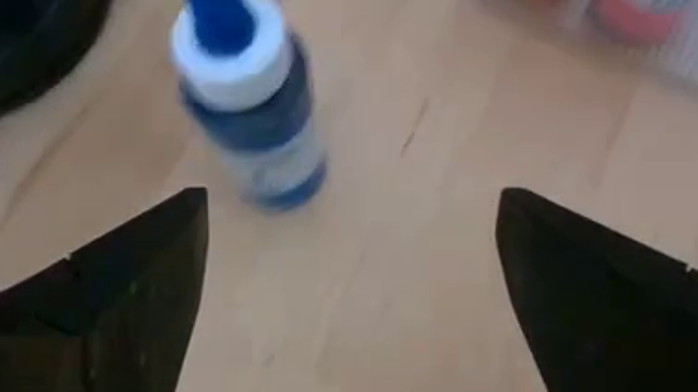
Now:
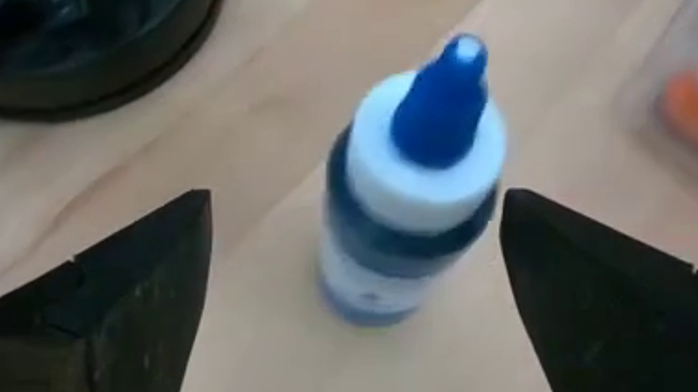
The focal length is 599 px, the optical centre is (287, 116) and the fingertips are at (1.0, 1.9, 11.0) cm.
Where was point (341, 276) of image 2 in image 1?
[247, 171]
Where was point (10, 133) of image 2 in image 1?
out of view
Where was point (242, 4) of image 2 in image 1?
out of view
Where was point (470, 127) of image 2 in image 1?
[246, 16]
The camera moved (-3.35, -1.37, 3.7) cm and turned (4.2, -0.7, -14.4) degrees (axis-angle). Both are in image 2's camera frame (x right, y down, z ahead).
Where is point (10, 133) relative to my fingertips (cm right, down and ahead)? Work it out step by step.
In image 1: out of view, so can't triangulate
Depth ≈ 21.1 cm
Right of the camera = (x - centre x) × depth / focal length = (10 - 287) × 21.1 / 599 = -9.8 cm
Down from the camera = (y - centre y) × depth / focal length = (133 - 116) × 21.1 / 599 = 0.6 cm
From the fingertips = (right, down, depth) - fingertips = (-9.8, 0.6, 21.1) - (1.0, 1.9, 11.0) = (-10.8, -1.3, 10.1) cm
If I closed now, would that point be between the fingertips? no
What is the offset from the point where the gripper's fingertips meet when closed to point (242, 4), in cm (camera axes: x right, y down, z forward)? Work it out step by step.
In image 1: out of view, so can't triangulate
Depth ≈ 24.0 cm
Right of the camera = (x - centre x) × depth / focal length = (242 - 287) × 24.0 / 599 = -1.8 cm
Down from the camera = (y - centre y) × depth / focal length = (4 - 116) × 24.0 / 599 = -4.5 cm
From the fingertips = (right, down, depth) - fingertips = (-1.8, -4.5, 24.0) - (1.0, 1.9, 11.0) = (-2.8, -6.4, 13.0) cm
If I closed now, would that point be between the fingertips? no
